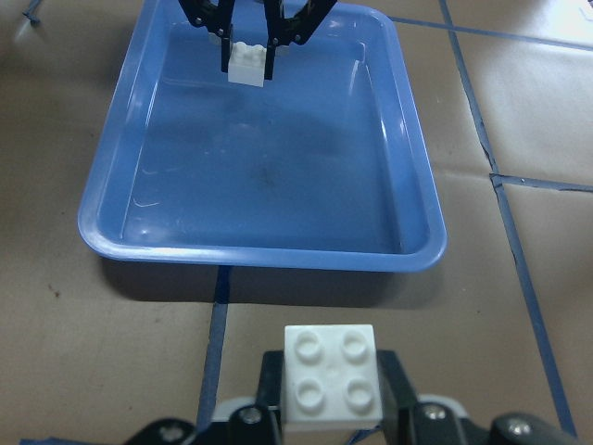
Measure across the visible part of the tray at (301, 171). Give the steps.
Actual size ≈ 26.0 cm
Opposite edges: (104, 127), (422, 140)
Size in pixels = √((422 - 104)² + (140 - 127)²) = 318 px
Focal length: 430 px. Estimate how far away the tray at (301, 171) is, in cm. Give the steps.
Distance = focal length · actual size / size in pixels = 430 · 26.0 / 318 = 35.2 cm
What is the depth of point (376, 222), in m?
0.36
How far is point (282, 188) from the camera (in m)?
0.36
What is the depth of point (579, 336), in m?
0.32
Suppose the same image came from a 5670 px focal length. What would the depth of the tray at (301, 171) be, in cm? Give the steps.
Distance = focal length · actual size / size in pixels = 5670 · 26.0 / 318 = 463.6 cm
